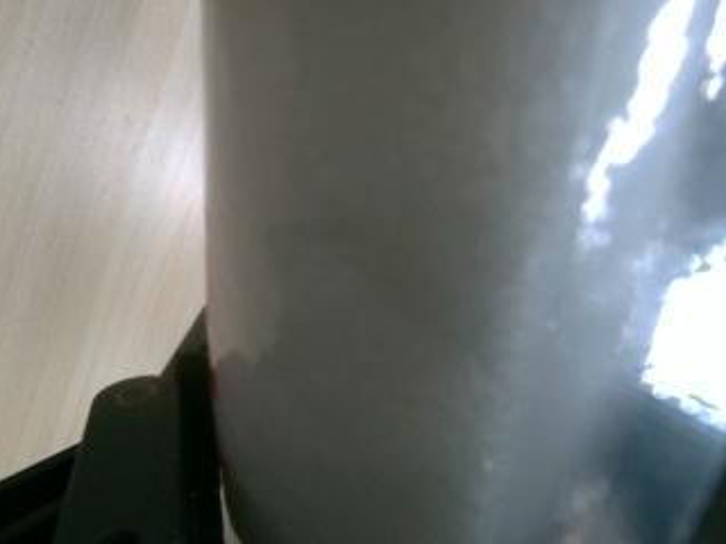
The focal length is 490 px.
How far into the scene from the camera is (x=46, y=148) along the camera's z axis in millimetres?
172

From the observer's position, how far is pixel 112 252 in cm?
23.2

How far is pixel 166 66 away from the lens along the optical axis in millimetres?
231

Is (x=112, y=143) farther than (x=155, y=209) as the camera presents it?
No

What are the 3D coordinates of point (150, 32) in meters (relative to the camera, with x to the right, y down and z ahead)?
(-0.094, -0.106, 0.212)

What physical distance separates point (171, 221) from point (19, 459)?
5.51 inches

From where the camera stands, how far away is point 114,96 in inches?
7.90

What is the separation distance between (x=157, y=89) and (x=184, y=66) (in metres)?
0.026

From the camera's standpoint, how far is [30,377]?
0.651 ft

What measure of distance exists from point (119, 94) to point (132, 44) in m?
0.022

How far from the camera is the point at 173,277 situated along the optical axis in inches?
11.90

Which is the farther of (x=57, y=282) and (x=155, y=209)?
(x=155, y=209)

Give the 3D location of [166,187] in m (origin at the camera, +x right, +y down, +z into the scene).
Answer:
(-0.108, -0.047, 0.265)

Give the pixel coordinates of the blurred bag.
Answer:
[491, 273]

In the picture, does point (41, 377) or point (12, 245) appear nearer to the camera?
point (12, 245)

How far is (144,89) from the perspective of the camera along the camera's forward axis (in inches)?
8.63

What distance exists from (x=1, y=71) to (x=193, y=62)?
121mm

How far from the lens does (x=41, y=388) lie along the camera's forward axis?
0.207 metres
